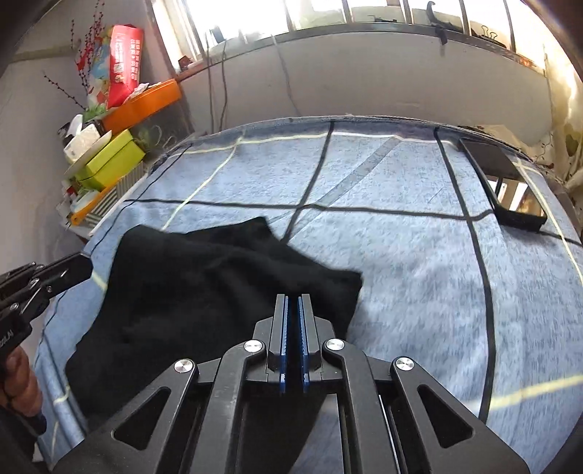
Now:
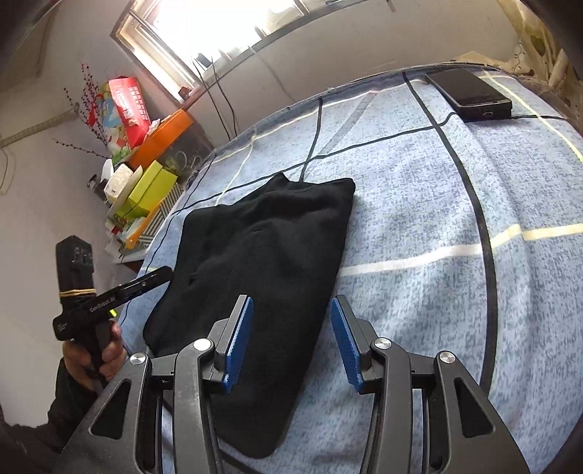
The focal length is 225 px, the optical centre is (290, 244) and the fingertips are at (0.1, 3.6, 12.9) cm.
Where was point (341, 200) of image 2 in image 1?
[340, 303]
